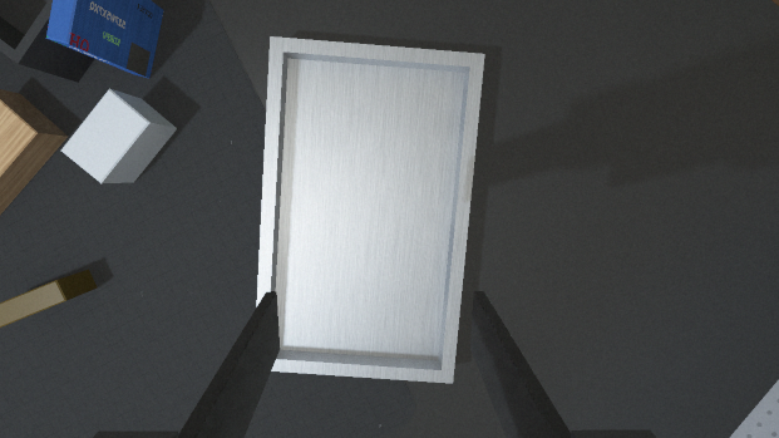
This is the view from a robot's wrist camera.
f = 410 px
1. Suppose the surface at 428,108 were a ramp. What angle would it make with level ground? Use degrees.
Roughly 0°
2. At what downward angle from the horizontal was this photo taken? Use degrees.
Roughly 83°
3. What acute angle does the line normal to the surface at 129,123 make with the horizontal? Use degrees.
Roughly 90°
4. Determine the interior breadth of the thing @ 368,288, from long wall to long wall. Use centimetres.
Roughly 12 cm
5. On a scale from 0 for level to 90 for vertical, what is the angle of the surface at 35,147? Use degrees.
Roughly 90°
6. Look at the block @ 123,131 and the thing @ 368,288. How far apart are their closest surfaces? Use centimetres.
Roughly 7 cm
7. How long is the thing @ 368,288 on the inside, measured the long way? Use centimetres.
Roughly 20 cm
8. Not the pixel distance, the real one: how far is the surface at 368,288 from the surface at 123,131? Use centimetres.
Roughly 18 cm
